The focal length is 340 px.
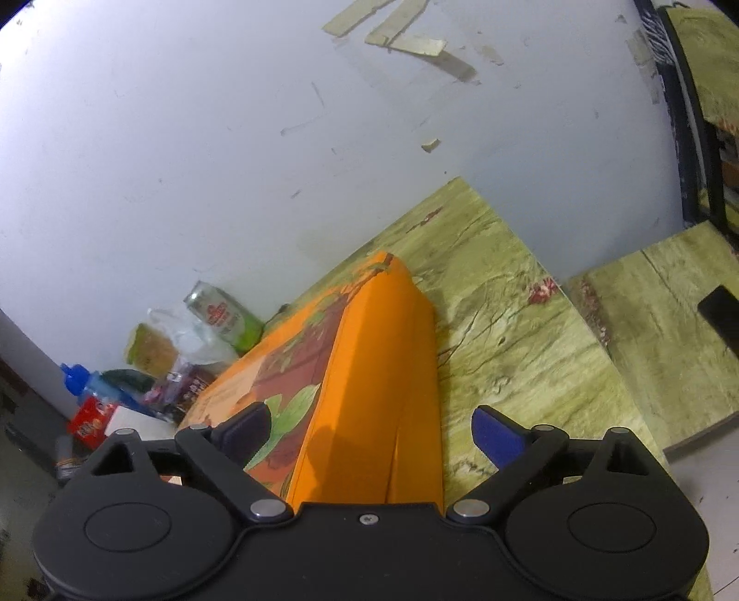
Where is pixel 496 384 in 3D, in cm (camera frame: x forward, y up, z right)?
(23.4, -4.2, 8.9)

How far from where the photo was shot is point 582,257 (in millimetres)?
602

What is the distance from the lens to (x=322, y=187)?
535mm

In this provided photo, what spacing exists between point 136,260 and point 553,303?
74.0 centimetres

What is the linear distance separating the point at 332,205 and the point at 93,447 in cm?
84.7

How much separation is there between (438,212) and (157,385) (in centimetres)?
73.1

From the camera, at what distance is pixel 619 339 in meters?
0.476

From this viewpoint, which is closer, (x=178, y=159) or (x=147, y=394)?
(x=178, y=159)

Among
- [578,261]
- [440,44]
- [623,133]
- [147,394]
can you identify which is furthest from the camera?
[147,394]

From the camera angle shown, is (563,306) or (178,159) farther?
(178,159)

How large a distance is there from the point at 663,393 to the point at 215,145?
0.803 meters

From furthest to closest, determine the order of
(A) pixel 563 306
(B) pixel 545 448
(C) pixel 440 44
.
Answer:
1. (C) pixel 440 44
2. (A) pixel 563 306
3. (B) pixel 545 448

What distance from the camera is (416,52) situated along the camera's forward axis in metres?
0.391

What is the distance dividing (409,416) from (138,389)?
85.2 cm

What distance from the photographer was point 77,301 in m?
0.653

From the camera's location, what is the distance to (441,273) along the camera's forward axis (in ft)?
1.226

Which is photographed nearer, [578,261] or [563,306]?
[563,306]

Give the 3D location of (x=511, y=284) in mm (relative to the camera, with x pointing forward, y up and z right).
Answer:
(285, 36, 123)

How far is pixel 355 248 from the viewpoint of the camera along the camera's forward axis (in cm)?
60.3

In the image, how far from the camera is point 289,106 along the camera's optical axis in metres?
0.448

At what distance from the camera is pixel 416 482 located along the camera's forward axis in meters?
0.183

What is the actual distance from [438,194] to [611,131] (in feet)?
1.197

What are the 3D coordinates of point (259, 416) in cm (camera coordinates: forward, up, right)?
(11.7, -3.3, -4.0)
